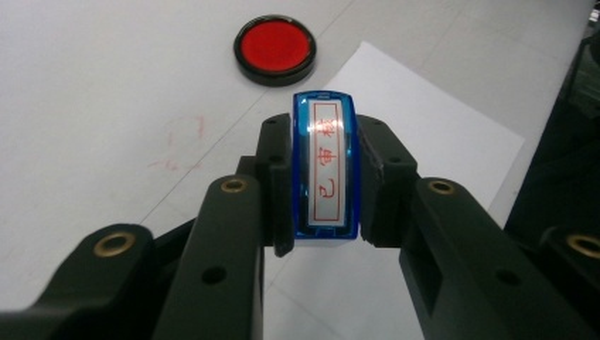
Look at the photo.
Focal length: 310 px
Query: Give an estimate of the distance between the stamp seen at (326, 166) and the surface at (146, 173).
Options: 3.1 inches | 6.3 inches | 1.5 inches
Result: 6.3 inches
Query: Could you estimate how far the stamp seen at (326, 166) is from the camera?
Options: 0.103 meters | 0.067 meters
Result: 0.103 meters
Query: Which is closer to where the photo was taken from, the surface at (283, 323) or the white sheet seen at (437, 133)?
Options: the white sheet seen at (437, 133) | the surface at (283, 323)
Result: the surface at (283, 323)
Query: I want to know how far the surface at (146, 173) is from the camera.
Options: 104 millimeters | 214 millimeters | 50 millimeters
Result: 214 millimeters
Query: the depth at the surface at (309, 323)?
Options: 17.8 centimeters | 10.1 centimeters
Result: 17.8 centimeters
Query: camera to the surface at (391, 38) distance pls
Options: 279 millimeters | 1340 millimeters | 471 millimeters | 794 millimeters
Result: 279 millimeters
